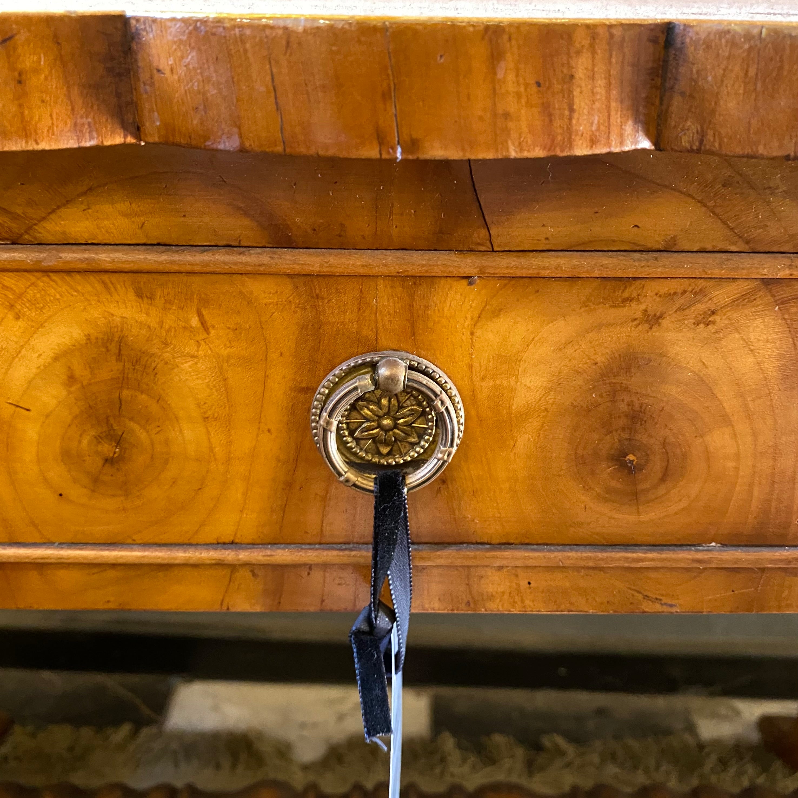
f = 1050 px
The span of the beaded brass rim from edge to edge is 5.0cm.
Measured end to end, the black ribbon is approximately 8.7cm.
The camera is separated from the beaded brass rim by 34.6cm.
